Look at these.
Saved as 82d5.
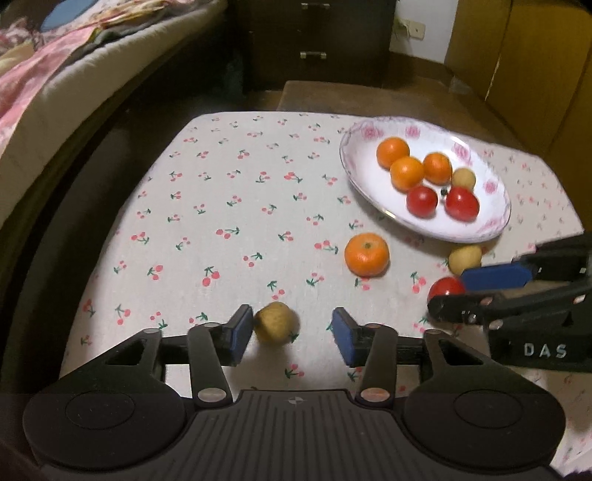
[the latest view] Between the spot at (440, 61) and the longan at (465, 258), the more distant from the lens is the spot at (440, 61).
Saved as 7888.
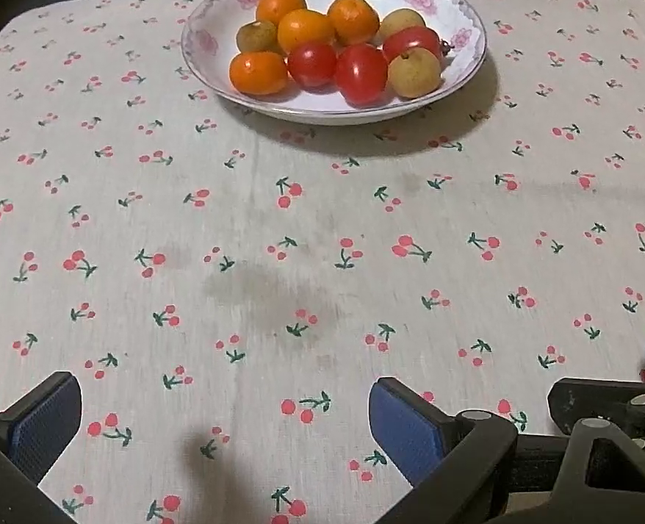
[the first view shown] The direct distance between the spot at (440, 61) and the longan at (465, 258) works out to 149 centimeters.
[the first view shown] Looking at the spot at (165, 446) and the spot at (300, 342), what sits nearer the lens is the spot at (165, 446).
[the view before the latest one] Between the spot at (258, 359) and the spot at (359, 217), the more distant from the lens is the spot at (359, 217).
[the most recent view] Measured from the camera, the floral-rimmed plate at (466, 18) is 32 centimeters away.
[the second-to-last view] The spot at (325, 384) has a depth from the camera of 16 centimeters.
